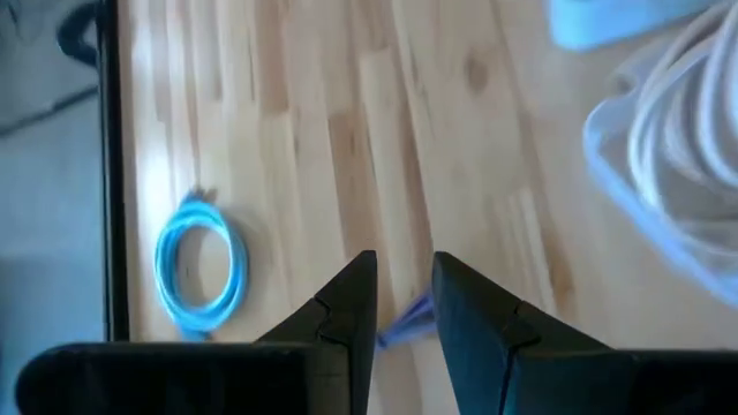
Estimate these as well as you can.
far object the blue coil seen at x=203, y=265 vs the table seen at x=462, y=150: the blue coil
